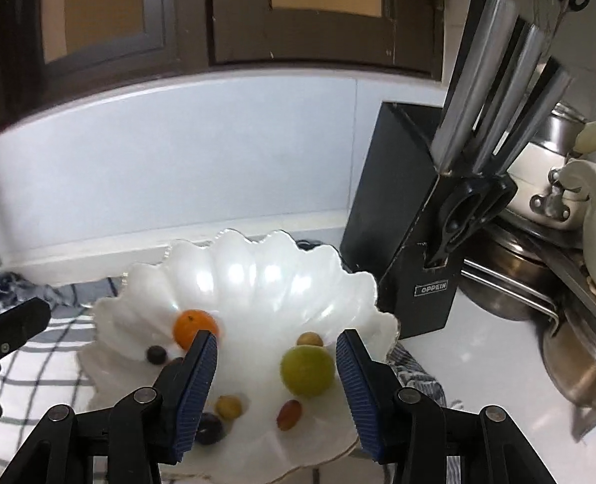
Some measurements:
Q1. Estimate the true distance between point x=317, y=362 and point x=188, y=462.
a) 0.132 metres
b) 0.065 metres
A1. a

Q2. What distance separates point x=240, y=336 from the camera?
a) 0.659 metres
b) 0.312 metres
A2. b

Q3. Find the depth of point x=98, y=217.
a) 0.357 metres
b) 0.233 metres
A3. a

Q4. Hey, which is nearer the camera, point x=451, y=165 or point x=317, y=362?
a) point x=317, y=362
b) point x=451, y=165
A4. b

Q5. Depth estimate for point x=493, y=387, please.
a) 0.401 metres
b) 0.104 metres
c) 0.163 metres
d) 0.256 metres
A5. d

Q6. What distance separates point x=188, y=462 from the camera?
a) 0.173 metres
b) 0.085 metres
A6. a

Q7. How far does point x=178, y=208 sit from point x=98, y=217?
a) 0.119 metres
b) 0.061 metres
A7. a

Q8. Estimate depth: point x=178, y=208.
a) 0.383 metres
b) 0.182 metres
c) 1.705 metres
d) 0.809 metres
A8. a

